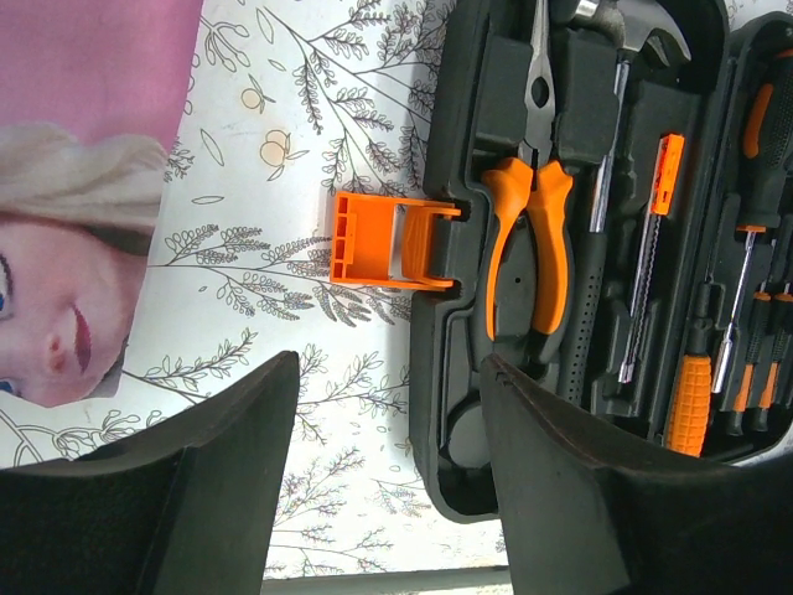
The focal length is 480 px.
- To get the case located at column 698, row 99 more centred, should the arm rotate the camera a bit right?
- Yes.
- Along the camera's left-right direction, which way would the orange latch located at column 364, row 217 have to move to get farther from the hammer located at column 637, row 25: left or right?
- Left.
- Starting above the hammer located at column 637, row 25, does the gripper need to move right in the image to reach the orange latch located at column 364, row 217?
- No.
